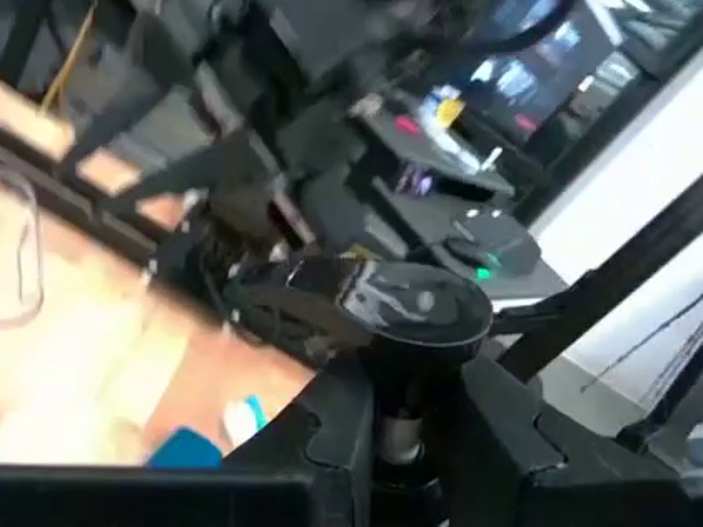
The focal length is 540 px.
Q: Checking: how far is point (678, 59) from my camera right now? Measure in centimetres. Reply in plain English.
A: The depth of point (678, 59) is 234.1 centimetres.
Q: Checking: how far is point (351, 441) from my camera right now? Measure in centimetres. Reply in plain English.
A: The depth of point (351, 441) is 6.4 centimetres.
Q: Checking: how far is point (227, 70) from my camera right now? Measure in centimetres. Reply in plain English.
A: The depth of point (227, 70) is 24.8 centimetres.
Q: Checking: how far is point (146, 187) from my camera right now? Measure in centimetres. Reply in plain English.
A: The depth of point (146, 187) is 24.4 centimetres.
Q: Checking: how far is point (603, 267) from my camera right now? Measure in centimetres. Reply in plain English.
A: The depth of point (603, 267) is 54.6 centimetres.
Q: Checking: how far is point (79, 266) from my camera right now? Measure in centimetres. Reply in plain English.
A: The depth of point (79, 266) is 55.8 centimetres.
